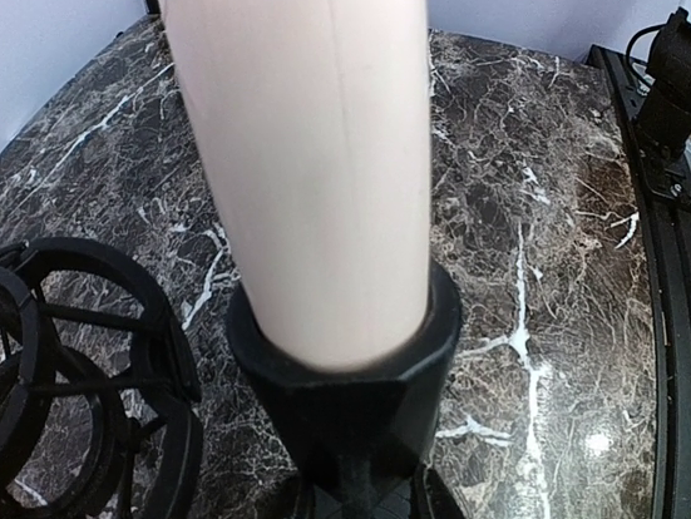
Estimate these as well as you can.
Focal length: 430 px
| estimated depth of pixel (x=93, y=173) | 369 millimeters |
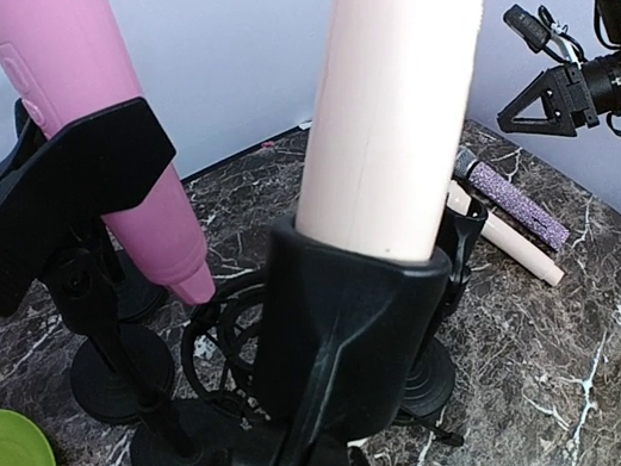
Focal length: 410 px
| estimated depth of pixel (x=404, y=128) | 76 millimeters |
